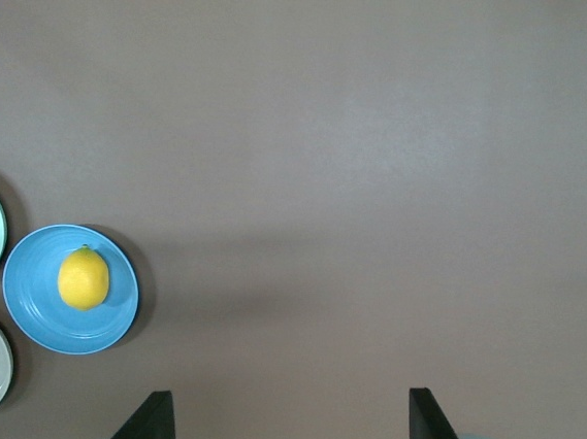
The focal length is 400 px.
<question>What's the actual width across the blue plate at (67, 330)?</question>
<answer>19.0 centimetres</answer>
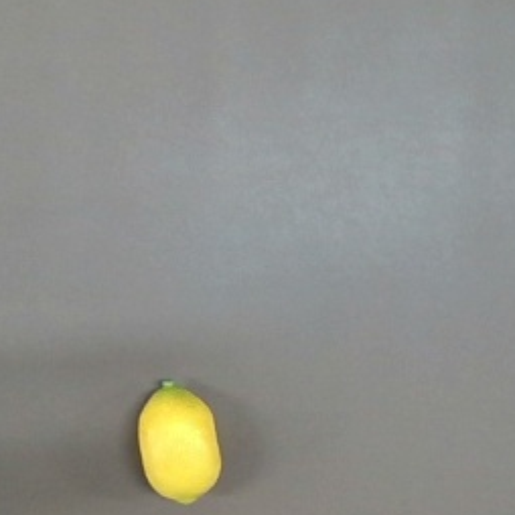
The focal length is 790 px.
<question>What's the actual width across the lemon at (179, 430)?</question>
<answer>5.7 centimetres</answer>
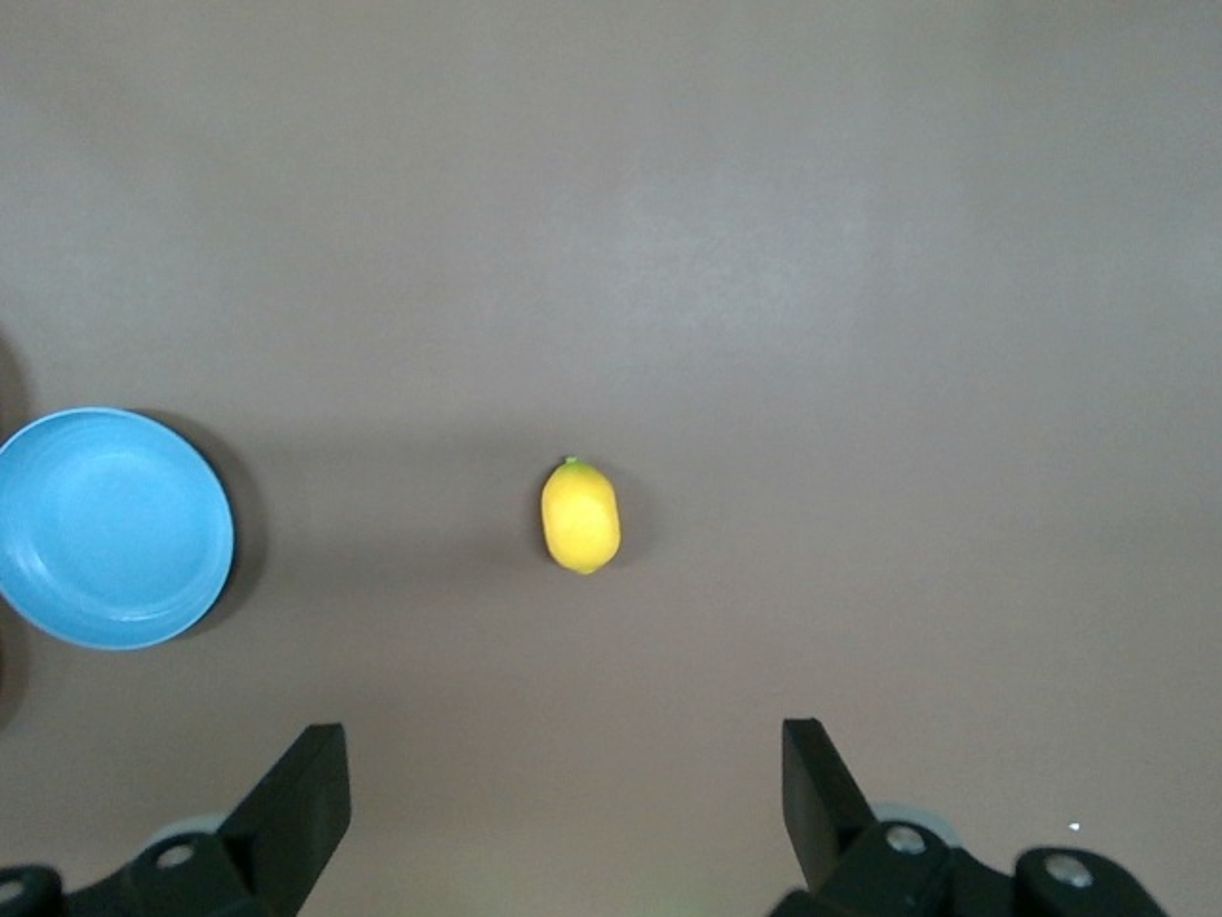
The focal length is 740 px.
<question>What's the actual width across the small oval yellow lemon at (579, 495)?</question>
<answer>5.9 centimetres</answer>
